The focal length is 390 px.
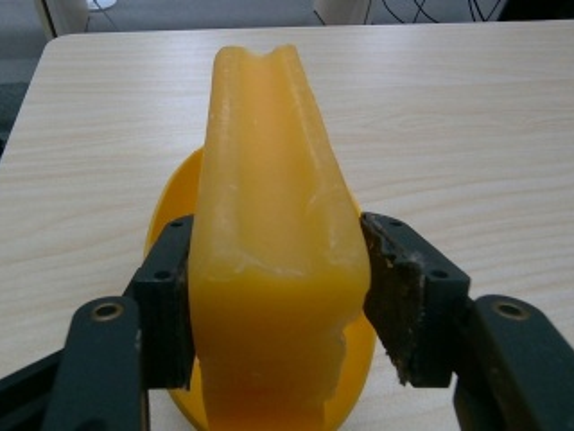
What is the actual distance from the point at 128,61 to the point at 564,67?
1.288 ft

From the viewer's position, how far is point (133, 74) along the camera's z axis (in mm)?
297

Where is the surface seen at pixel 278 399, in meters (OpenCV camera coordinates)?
(-0.002, 0.036, 0.077)

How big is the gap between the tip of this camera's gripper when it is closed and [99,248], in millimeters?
120

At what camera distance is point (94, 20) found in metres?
1.589

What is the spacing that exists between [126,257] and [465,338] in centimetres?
16.0

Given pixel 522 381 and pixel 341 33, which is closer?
pixel 522 381

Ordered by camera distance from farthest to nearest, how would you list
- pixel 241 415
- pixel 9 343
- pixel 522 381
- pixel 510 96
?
pixel 510 96, pixel 9 343, pixel 241 415, pixel 522 381

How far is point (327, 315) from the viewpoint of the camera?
0.212 ft

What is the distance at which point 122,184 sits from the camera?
22.0cm

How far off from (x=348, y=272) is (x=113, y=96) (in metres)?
0.270

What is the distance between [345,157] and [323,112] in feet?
0.164

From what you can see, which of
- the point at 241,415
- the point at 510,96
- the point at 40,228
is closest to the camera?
the point at 241,415

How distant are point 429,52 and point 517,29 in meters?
0.135

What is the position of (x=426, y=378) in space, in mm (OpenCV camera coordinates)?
(27, 32, 78)

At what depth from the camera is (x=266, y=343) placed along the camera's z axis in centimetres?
6.7

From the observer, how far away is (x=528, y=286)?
0.207 meters

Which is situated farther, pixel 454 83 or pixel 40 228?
pixel 454 83

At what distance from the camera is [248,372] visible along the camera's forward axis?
0.236ft

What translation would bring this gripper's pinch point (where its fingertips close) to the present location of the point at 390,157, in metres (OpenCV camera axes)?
(0.068, -0.046, 0.149)

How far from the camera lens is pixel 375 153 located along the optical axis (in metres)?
0.263

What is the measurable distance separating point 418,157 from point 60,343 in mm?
233

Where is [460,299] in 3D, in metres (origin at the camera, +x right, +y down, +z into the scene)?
(0.031, 0.015, 0.074)

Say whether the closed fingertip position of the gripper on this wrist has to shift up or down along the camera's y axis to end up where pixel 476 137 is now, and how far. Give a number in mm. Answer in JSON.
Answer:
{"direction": "up", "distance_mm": 63}

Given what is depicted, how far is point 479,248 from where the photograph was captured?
0.220 meters

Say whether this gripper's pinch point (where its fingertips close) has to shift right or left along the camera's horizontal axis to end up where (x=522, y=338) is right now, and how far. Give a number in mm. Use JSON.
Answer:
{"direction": "right", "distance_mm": 37}

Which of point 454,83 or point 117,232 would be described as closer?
point 117,232
